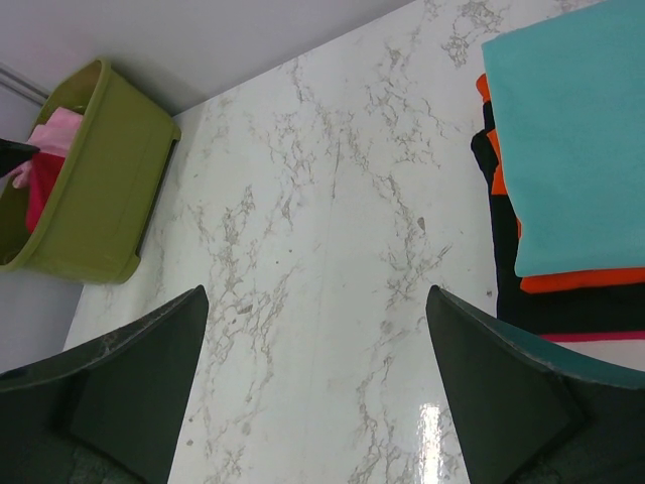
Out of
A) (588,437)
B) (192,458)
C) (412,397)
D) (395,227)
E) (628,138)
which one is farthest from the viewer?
(192,458)

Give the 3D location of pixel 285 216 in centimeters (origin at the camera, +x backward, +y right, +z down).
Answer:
(-50.2, -4.5, -3.4)

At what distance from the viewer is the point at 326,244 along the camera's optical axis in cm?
44.8

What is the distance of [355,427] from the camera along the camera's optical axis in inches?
13.91

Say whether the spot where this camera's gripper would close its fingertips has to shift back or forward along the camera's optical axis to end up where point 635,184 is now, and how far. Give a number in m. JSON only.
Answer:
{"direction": "forward", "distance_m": 0.071}

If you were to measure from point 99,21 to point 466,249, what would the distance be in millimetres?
645

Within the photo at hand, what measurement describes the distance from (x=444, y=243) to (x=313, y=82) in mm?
333

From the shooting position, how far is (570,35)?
0.27m

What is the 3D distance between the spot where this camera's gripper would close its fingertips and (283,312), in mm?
309

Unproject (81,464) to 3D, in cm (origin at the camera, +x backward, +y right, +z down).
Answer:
(-7.3, -4.5, 4.1)

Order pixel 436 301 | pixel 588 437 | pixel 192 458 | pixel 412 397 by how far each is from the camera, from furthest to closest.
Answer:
1. pixel 192 458
2. pixel 412 397
3. pixel 436 301
4. pixel 588 437

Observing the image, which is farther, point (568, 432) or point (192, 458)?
point (192, 458)

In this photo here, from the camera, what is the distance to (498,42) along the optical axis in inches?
11.91

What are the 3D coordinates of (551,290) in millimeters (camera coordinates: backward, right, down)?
(-258, 152, 32)

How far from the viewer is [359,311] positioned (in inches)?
15.48

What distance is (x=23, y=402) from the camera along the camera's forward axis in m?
0.06

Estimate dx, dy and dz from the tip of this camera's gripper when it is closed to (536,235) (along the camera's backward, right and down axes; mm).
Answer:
(-90, 134, -25)

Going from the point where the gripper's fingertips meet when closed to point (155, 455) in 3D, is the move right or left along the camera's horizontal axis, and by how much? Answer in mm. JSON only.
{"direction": "left", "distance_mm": 42}

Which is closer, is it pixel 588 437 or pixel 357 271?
pixel 588 437

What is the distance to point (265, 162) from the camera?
1.862 feet

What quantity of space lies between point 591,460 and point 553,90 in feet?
0.89

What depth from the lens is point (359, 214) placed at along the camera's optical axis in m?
0.44

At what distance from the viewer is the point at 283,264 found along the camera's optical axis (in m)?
0.47

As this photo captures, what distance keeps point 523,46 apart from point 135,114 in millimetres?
601

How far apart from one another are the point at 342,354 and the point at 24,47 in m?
0.76

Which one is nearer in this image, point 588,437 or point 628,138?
point 588,437

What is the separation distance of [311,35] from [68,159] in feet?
1.32
